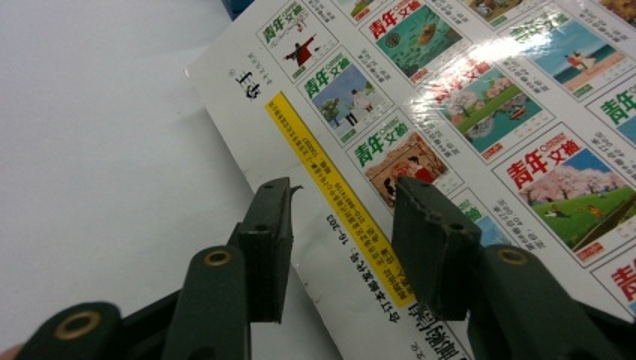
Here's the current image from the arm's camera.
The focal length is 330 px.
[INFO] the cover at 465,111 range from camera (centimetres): 12.3
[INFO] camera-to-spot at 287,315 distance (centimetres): 12.5
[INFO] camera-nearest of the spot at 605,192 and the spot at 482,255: spot at 482,255
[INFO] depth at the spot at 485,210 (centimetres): 10.9
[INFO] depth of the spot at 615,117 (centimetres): 10.7
